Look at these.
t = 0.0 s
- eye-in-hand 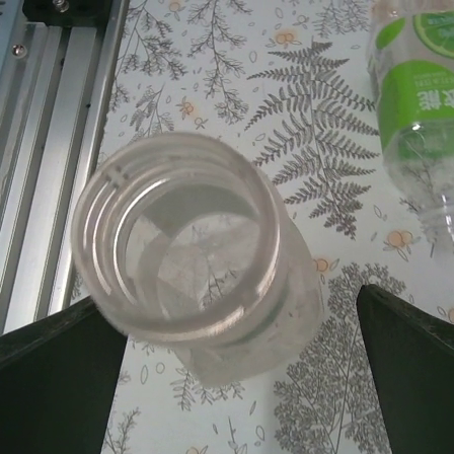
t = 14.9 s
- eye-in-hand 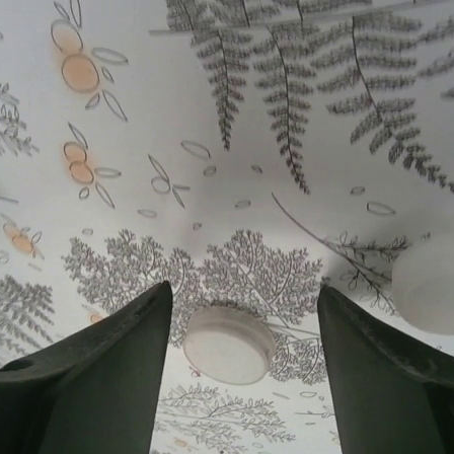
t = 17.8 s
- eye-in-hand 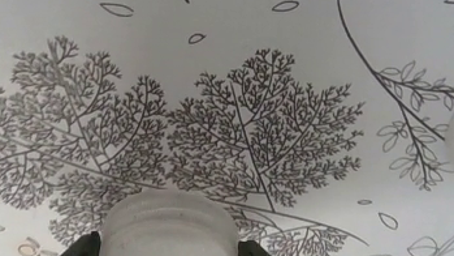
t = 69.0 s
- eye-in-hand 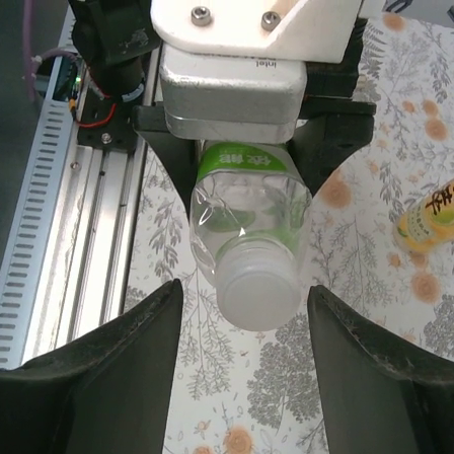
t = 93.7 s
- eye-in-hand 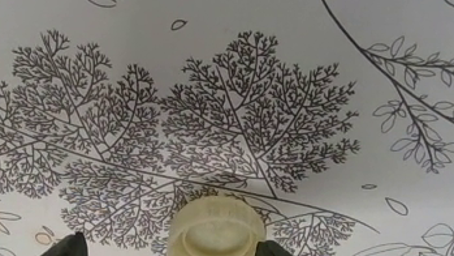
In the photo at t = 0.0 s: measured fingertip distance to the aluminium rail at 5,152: 10.1 inches
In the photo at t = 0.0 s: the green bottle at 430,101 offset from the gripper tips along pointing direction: 5.0 inches
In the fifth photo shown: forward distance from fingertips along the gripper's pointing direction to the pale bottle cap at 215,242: 0.3 inches
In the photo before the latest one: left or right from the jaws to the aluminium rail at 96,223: left
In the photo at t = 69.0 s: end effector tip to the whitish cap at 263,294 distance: 0.3 inches
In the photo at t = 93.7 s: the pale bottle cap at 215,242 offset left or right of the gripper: right: 0.6 inches
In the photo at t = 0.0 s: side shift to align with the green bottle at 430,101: right: 4.2 inches
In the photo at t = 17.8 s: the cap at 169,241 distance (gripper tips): 0.6 inches
